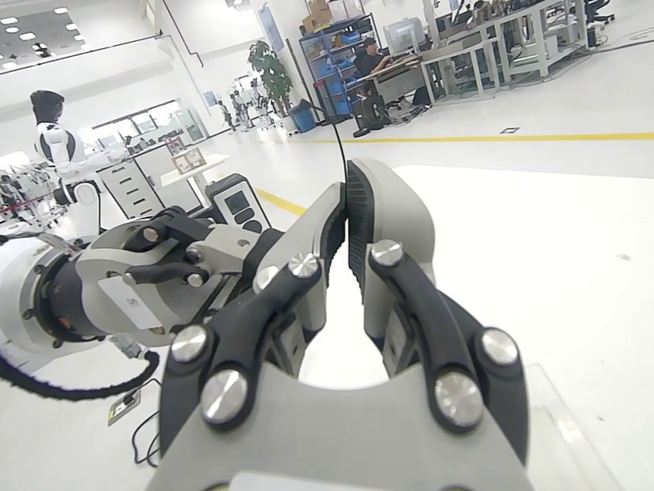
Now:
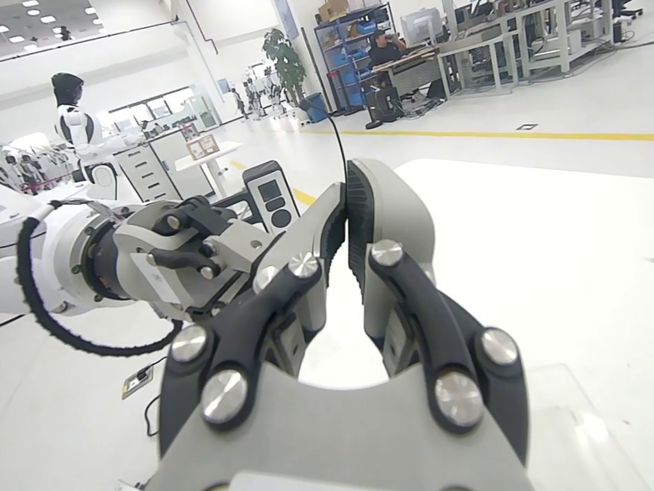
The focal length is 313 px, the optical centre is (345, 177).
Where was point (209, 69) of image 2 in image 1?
[194, 82]
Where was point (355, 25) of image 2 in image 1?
[340, 35]
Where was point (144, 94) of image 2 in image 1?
[128, 109]
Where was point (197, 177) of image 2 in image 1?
[184, 191]
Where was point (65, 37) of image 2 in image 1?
[45, 54]
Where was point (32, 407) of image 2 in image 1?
[13, 438]
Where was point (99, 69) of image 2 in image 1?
[81, 86]
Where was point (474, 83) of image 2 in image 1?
[457, 90]
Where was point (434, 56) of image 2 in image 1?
[418, 63]
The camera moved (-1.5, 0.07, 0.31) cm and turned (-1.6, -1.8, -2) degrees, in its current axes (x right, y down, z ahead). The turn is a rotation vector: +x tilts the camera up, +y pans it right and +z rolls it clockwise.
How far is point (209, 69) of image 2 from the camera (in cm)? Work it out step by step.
Same point in image 1: (194, 82)
Lens distortion: small
Without the rotation = (194, 82) rotated by (1.6, 1.8, 2) degrees = (208, 69)
Shift in x = 208 - 209 = -1 px, too small to triangulate
Depth ≈ 637.1 cm
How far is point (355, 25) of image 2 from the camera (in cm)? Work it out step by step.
Same point in image 1: (340, 35)
Lens distortion: small
Without the rotation = (340, 35) rotated by (1.6, 1.8, 2) degrees = (355, 24)
Shift in y = 24 - 25 = -1 px, too small to triangulate
Depth ≈ 452.1 cm
